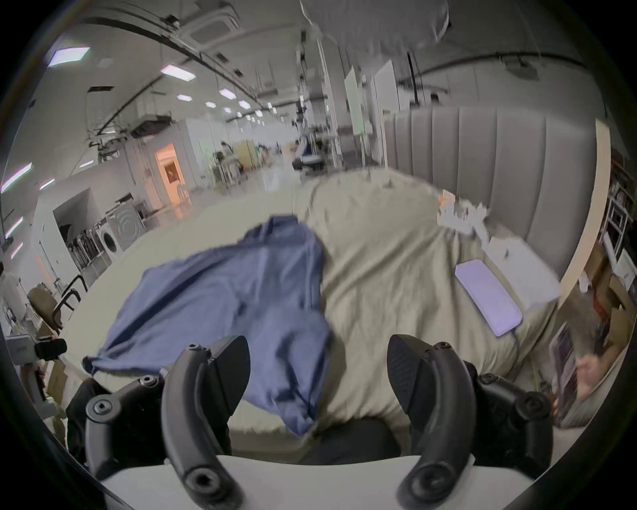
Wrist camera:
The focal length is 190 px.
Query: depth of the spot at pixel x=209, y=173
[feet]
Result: 19.0 feet
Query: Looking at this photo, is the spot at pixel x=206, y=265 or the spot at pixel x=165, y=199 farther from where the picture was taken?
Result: the spot at pixel x=165, y=199
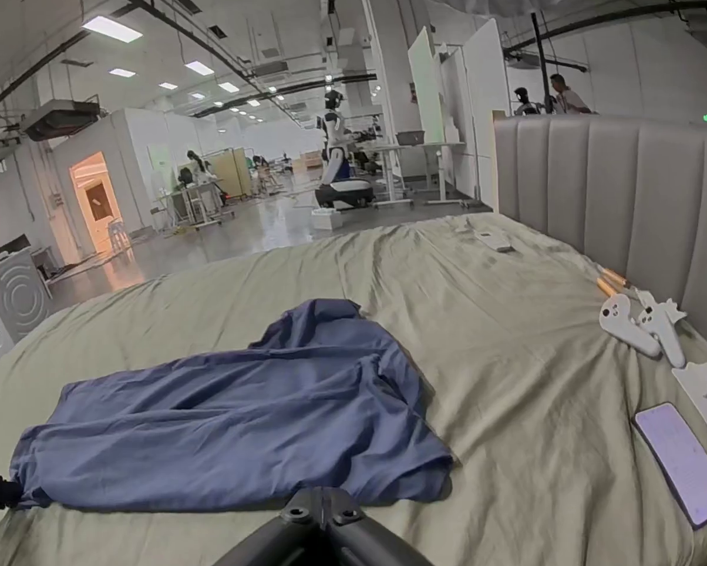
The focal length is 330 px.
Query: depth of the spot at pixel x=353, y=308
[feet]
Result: 1.9 feet
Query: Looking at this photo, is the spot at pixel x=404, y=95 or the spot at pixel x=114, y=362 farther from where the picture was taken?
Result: the spot at pixel x=404, y=95
